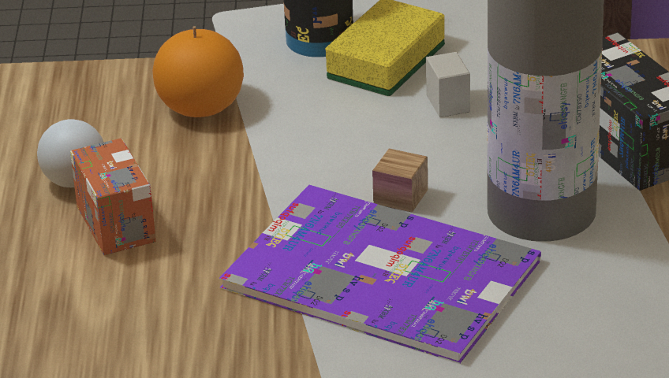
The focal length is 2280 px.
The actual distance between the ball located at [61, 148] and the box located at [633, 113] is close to 47 cm.
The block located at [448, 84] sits 195 cm from the camera.
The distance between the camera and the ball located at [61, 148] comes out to 186 cm.
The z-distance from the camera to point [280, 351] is 171 cm.
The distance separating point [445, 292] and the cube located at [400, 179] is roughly 13 cm.
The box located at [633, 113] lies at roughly 183 cm from the camera.
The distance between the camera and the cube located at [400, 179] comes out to 183 cm.
